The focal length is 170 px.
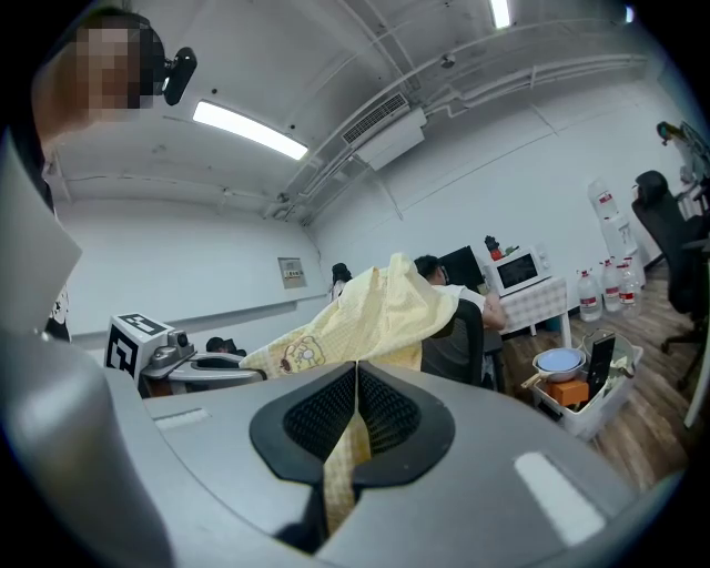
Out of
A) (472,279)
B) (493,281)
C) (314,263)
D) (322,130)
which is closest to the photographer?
(493,281)

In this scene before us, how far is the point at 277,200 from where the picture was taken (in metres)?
2.200

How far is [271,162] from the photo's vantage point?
6.467ft

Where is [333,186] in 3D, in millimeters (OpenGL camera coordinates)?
(-447, 1680, -2860)

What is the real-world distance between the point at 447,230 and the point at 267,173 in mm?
2711

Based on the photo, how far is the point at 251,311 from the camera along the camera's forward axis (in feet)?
6.821

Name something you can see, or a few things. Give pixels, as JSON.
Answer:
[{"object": "garment", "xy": [372, 315]}]

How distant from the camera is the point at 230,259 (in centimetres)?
200.2

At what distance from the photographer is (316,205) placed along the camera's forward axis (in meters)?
3.142

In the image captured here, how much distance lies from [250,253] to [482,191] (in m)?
3.335

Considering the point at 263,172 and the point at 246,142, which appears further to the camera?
the point at 263,172

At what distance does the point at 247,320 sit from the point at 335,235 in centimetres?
205.7

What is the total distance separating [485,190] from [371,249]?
1.841m

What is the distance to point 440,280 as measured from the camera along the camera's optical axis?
1.052 meters

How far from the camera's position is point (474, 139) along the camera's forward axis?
63.28 inches

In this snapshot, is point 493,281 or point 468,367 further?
point 493,281

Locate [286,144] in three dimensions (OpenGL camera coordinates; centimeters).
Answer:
(-74.9, 140.7, -141.8)

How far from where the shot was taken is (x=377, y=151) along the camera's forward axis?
1943mm
